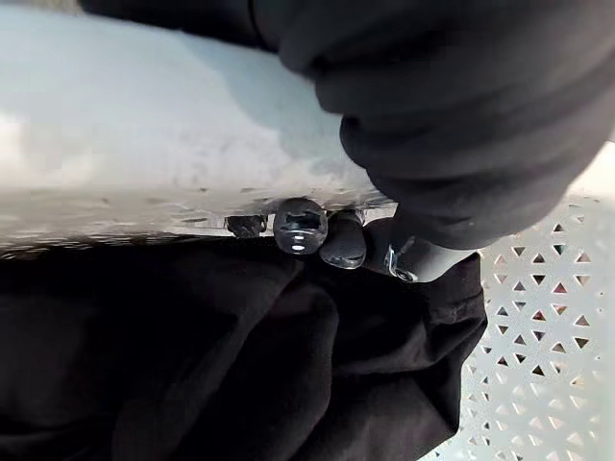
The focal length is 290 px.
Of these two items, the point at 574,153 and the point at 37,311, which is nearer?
the point at 574,153

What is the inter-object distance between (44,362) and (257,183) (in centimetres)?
9.8

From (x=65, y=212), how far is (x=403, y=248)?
9.2cm

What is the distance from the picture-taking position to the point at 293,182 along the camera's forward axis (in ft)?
0.245

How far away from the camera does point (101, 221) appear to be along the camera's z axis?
0.082 meters

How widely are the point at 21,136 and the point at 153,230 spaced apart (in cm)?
5.9

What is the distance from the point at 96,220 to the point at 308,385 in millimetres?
81

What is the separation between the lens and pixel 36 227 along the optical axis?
0.258 feet

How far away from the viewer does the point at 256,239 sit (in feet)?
0.388

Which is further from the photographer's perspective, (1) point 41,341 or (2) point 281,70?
(1) point 41,341

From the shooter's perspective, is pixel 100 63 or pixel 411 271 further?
pixel 411 271

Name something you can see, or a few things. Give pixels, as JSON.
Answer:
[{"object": "black garment", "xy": [241, 365]}]

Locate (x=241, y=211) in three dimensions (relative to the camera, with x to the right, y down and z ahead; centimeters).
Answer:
(-2.3, -0.8, 9.1)

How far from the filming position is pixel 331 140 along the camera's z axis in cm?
6.6

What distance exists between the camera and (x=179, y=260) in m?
0.122

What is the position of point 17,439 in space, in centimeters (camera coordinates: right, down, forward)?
(-9.2, 6.2, 8.7)

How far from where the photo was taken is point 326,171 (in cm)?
7.5

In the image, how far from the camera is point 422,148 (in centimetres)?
5.6
